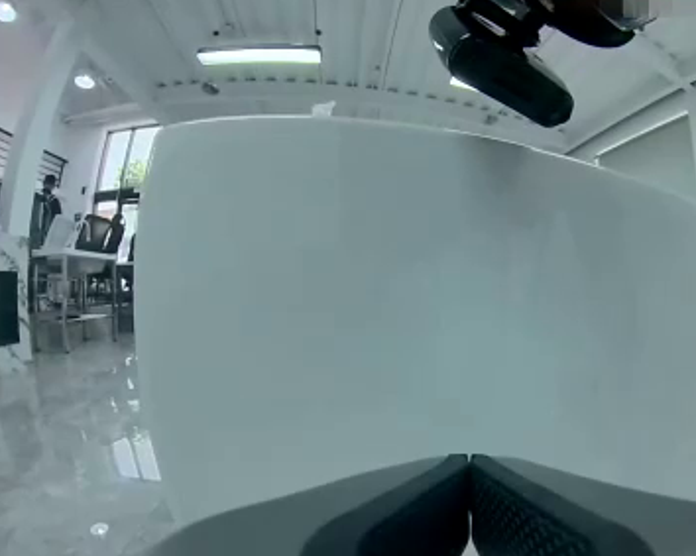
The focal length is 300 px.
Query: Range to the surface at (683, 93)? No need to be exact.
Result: Roughly 146 centimetres.
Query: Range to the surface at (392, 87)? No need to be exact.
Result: Roughly 322 centimetres.
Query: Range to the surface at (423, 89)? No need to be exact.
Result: Roughly 314 centimetres.
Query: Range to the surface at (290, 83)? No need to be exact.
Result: Roughly 335 centimetres.
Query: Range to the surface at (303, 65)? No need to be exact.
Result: Roughly 306 centimetres.
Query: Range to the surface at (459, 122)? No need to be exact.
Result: Roughly 350 centimetres.
